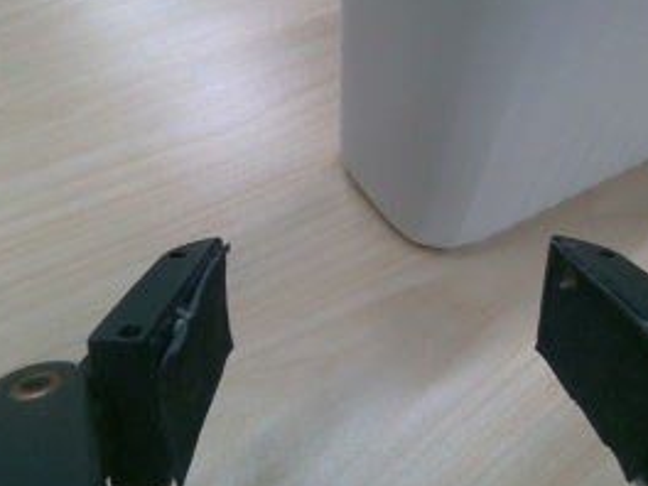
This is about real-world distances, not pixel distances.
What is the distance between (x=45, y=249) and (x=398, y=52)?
13.3cm

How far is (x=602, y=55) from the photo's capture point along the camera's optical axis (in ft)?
0.437

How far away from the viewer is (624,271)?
0.083 m

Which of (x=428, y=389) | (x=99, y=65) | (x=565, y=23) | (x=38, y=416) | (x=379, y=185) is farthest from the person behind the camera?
(x=99, y=65)

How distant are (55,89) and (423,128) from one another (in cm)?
17.4

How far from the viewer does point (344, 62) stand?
16.9cm

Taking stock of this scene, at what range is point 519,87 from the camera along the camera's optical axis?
12.8 centimetres

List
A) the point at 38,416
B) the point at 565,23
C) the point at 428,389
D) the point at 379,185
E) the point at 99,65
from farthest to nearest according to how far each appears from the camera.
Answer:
the point at 99,65 → the point at 379,185 → the point at 428,389 → the point at 565,23 → the point at 38,416

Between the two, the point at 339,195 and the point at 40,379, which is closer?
the point at 40,379

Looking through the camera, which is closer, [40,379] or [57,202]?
[40,379]

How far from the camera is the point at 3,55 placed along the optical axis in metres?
0.249

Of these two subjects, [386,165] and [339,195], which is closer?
[386,165]

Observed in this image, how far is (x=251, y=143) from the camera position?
0.709ft

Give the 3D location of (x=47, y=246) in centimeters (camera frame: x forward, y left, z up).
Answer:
(18.3, 9.4, -0.1)

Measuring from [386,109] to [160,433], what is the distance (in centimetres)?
11.5

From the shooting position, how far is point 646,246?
188 mm

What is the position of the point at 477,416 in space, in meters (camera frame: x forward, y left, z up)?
(0.151, -0.044, -0.049)

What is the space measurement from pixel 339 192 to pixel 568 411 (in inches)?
4.14

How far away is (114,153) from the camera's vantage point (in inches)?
8.31

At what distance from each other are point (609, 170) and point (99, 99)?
0.690 feet

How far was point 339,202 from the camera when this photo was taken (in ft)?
0.648

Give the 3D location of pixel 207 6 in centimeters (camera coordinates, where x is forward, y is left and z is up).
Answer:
(27.9, 6.1, 12.4)

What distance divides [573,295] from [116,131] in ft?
0.622
